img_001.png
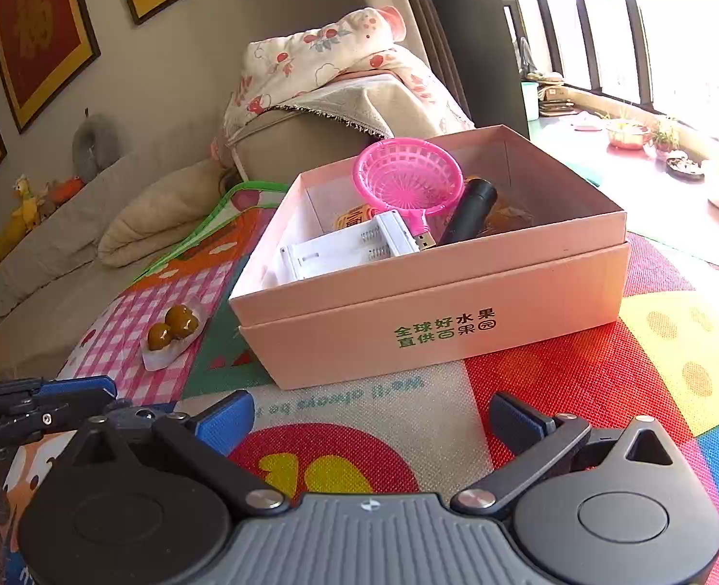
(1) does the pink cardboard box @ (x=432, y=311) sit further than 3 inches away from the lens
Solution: Yes.
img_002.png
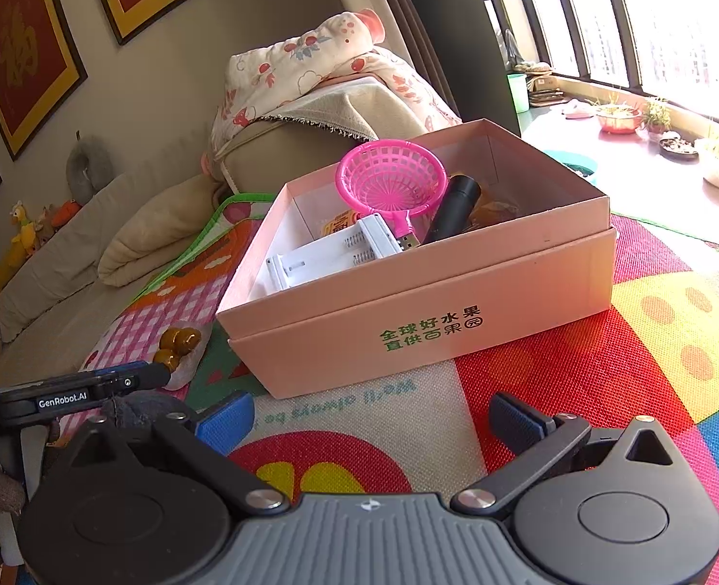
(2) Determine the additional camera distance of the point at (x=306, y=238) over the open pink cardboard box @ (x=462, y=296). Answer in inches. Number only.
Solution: 6.9
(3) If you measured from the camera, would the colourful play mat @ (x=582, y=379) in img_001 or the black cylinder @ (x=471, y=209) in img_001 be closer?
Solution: colourful play mat
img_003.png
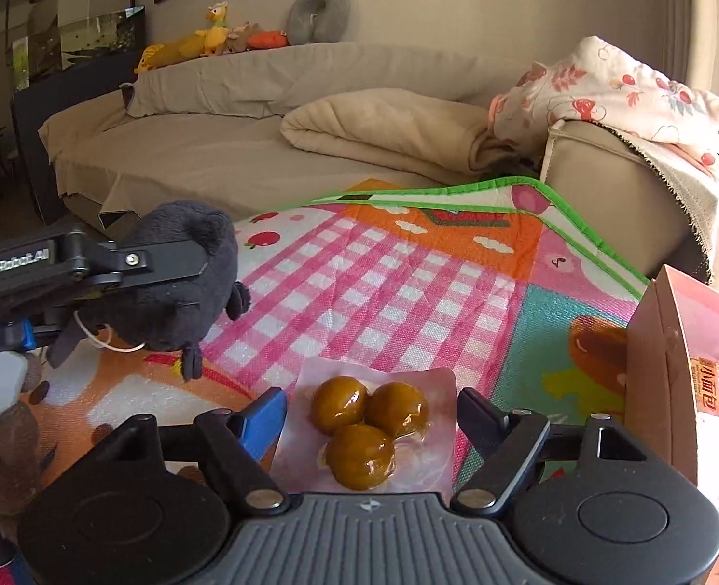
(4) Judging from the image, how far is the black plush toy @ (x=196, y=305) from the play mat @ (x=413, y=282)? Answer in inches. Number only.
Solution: 6.7
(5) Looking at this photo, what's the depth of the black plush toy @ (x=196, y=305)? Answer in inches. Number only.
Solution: 6.1
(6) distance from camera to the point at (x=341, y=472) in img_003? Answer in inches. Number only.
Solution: 4.9
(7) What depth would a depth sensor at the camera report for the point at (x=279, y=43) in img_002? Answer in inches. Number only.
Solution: 18.9
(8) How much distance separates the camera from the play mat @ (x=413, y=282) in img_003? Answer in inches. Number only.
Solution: 10.9
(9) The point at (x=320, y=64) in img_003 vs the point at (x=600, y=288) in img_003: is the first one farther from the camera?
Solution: Yes.
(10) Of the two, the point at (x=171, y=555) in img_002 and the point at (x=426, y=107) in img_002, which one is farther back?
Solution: point at (x=426, y=107) in img_002
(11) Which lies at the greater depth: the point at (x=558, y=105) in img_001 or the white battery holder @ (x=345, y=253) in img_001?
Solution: point at (x=558, y=105) in img_001
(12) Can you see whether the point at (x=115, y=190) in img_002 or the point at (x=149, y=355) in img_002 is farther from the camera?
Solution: point at (x=115, y=190) in img_002
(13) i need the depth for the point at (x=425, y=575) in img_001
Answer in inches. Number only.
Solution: 1.4
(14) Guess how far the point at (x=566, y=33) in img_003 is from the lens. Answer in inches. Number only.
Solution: 30.2
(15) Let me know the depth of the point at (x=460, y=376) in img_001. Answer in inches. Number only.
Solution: 6.9
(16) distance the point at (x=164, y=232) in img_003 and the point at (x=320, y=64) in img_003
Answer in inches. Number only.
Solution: 45.9
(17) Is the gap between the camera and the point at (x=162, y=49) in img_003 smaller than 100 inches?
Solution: Yes.
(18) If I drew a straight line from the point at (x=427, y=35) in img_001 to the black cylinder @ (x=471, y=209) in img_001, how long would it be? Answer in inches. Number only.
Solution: 26.8
